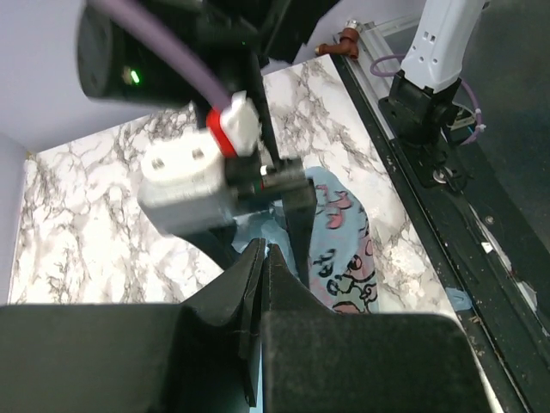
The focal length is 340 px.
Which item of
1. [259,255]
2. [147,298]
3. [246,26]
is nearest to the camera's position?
[259,255]

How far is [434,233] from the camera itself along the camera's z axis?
51.9cm

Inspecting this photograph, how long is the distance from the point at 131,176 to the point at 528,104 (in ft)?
2.43

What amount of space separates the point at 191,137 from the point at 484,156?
543 millimetres

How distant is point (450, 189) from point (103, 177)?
25.61 inches

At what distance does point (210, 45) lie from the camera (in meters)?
0.20

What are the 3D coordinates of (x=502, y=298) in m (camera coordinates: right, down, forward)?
(0.308, 0.121, 0.456)

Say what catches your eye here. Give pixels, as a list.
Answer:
- printed bag (344, 249)

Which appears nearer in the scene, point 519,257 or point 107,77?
point 107,77

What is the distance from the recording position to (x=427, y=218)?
0.53 m

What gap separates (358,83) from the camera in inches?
26.24

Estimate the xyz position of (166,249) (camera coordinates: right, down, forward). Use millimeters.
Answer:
(-193, 67, 585)

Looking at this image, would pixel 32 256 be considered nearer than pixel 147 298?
No

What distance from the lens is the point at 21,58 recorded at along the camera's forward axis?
0.60 meters

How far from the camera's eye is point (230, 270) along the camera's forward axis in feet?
0.35

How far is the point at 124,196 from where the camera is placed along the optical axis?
65.3 cm

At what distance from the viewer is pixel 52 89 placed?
2.167ft

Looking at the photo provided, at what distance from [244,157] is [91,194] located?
61.9cm
